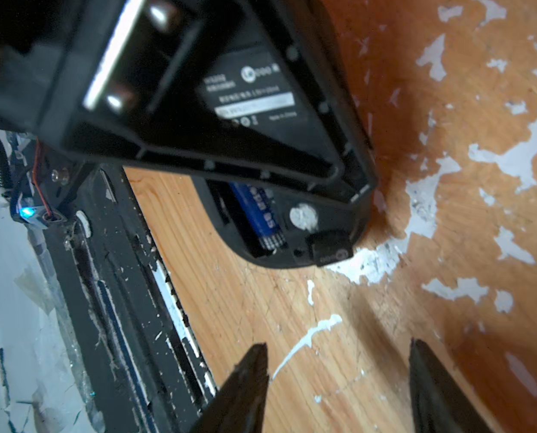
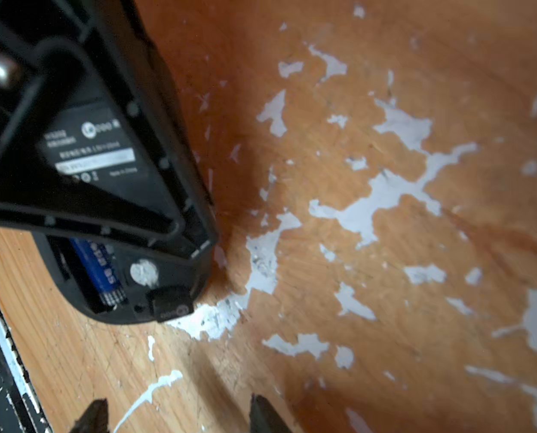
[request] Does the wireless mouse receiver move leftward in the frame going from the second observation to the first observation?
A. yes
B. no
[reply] B.
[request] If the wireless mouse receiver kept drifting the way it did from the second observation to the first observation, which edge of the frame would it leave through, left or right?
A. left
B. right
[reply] B.
